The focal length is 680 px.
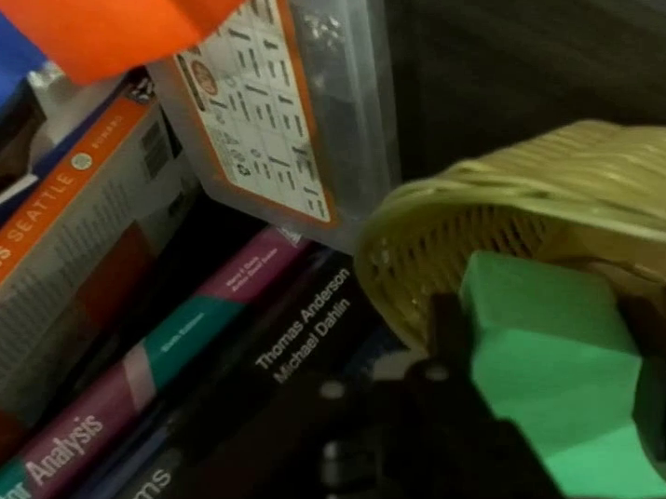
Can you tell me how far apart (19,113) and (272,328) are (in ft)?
0.413

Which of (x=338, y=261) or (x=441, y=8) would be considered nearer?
(x=441, y=8)

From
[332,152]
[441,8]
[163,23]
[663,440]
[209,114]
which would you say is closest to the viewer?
[663,440]

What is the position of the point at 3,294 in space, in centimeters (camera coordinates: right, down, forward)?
(-12.2, 1.7, 27.3)

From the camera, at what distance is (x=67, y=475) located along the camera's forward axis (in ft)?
0.914

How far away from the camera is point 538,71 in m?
0.203

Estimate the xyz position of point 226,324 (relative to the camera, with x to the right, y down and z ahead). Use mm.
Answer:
(-47, 34, 314)

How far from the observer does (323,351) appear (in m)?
0.298

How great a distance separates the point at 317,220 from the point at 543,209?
157mm

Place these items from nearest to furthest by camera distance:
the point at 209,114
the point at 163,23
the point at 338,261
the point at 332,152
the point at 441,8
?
the point at 163,23, the point at 441,8, the point at 332,152, the point at 209,114, the point at 338,261

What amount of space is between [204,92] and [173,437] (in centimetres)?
13.3

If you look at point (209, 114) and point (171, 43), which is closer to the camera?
point (171, 43)

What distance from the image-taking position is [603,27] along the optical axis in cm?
18.0

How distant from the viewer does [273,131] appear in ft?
0.858

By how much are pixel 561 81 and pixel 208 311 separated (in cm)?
18.5

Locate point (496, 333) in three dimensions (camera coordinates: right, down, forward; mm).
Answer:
(37, 19, 151)

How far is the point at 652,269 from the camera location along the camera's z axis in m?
0.176

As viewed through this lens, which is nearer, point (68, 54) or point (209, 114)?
point (68, 54)

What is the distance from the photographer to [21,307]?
0.942ft

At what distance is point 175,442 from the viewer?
27.2cm

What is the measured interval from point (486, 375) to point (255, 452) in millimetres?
72

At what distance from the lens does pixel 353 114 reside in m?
0.231

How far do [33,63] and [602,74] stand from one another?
203 mm
